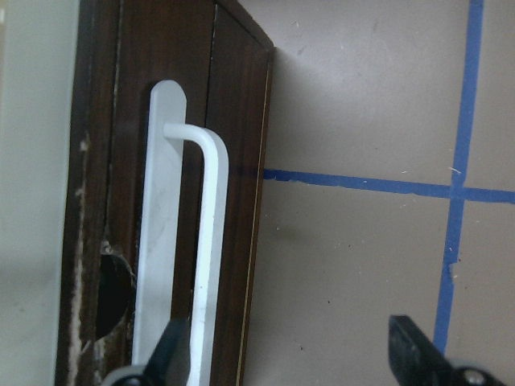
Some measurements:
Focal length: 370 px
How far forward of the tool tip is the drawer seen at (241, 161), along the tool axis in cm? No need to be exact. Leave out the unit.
14

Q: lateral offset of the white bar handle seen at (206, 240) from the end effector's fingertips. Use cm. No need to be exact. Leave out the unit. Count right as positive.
-4

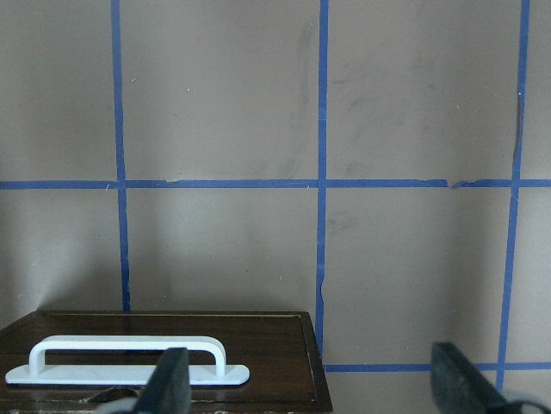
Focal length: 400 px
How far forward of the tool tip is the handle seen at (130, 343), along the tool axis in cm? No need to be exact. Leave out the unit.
18

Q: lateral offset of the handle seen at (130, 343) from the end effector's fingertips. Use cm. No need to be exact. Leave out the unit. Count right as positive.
-14

